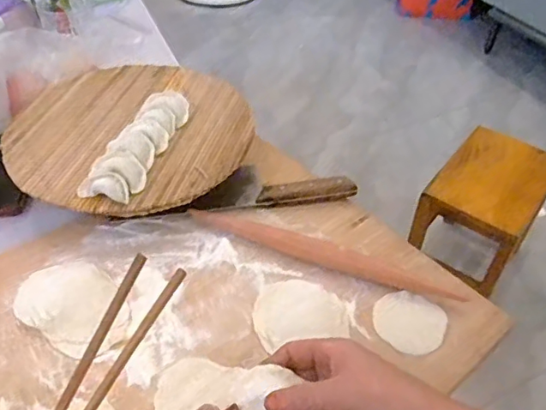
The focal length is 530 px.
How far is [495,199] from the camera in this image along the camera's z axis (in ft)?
3.40

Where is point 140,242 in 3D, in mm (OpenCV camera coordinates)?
(-155, 44, 622)

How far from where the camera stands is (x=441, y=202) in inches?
40.27

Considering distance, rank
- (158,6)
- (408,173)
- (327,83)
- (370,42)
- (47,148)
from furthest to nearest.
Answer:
(158,6)
(370,42)
(327,83)
(408,173)
(47,148)

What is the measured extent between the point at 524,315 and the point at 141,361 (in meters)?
0.96

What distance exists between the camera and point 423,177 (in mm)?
1528

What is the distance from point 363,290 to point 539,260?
0.88 meters

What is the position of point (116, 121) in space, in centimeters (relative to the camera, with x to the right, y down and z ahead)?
(-20.8, -11.1, 70.6)

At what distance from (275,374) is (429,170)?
4.131 ft

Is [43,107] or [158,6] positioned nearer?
[43,107]

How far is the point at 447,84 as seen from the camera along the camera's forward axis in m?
1.91

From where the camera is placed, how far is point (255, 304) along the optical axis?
1.814 feet

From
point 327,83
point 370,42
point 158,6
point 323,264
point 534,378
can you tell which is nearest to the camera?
point 323,264

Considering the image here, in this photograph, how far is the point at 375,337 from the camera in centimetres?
52.6

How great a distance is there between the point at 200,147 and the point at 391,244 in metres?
0.26

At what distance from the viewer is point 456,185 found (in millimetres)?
1040

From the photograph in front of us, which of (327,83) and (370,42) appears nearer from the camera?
(327,83)

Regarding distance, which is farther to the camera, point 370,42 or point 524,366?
point 370,42

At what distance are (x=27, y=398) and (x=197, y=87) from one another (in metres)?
0.46

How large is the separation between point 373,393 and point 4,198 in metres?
0.57

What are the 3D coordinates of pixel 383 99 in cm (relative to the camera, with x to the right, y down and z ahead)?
(35.7, -34.2, 171.9)

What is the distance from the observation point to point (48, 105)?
729 mm

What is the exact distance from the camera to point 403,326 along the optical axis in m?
0.53
